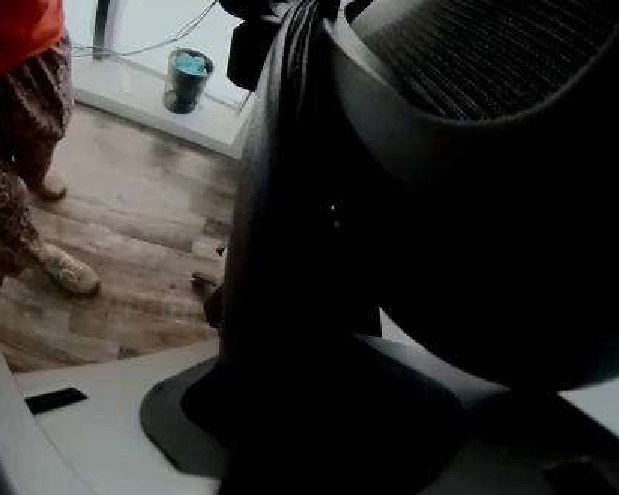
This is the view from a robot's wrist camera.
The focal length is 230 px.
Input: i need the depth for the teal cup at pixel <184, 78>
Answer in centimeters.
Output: Estimated at 80.9 cm.
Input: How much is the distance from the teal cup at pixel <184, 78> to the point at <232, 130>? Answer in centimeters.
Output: 39.1 cm
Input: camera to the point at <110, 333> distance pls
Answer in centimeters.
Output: It's about 63.5 cm away.
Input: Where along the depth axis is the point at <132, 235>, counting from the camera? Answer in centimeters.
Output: It's roughly 78.2 cm from the lens.
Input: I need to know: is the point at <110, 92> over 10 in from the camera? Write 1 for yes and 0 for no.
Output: 1
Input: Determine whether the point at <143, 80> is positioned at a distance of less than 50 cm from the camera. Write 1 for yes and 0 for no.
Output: 0
